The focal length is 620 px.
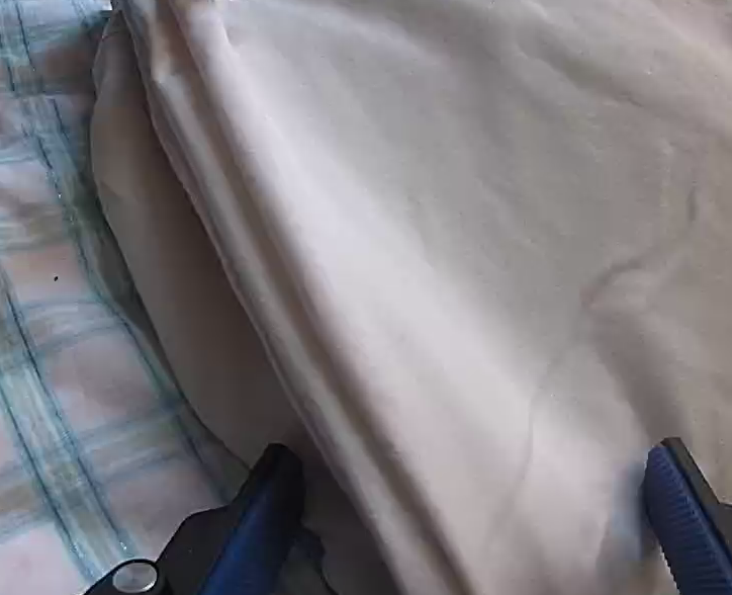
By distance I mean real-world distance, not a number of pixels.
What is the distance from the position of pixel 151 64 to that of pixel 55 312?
0.215ft

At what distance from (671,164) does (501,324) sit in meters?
0.063

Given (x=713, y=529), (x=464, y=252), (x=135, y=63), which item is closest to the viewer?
(x=713, y=529)

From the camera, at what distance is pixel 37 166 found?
0.523 ft

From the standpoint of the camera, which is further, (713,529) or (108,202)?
(108,202)

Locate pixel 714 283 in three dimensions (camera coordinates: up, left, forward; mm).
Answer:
(3, -79, 127)

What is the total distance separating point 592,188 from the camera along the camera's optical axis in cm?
13.9

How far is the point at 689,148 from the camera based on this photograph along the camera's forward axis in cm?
14.0

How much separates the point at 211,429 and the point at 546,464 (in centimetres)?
6.9

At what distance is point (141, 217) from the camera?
5.74 inches

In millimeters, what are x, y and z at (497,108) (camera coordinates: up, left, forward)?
(48, -32, 151)

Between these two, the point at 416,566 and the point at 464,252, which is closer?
the point at 416,566

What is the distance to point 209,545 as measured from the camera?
0.279 ft

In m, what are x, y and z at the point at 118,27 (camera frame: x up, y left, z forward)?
(0.082, 0.081, 0.172)

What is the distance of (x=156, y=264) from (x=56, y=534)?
0.213ft

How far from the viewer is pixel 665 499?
3.79 inches

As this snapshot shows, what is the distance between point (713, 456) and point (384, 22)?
14.2 cm

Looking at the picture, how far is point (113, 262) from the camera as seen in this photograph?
0.149 meters

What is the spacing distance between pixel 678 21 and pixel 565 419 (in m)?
0.130

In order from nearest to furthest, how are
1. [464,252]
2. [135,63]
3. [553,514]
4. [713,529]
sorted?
[713,529] → [553,514] → [464,252] → [135,63]

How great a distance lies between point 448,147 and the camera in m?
0.147

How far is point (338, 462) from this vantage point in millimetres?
100

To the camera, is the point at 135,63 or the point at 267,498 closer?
the point at 267,498
